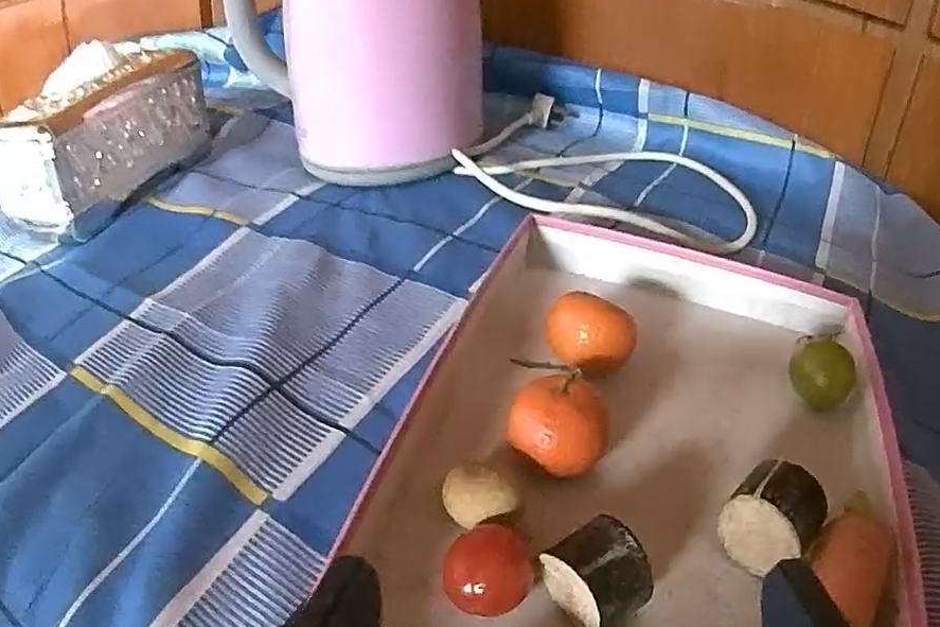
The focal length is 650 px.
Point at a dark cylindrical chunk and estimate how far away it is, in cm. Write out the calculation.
Location: (603, 572)
Opposite edges: (571, 533), (626, 618)
Span in pixels = sqrt((626 - 571)**2 + (618 - 533)**2) = 101 px
True span ~ 3.2 cm
Distance from the camera = focal length * true span / span in pixels = 650 * 3.2 / 101 = 20.6 cm
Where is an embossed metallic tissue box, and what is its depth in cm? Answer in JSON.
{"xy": [99, 142], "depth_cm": 35.4}
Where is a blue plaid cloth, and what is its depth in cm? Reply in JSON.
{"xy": [128, 332], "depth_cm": 29.8}
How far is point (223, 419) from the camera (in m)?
0.25
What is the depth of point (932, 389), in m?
0.33
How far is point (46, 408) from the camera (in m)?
0.25
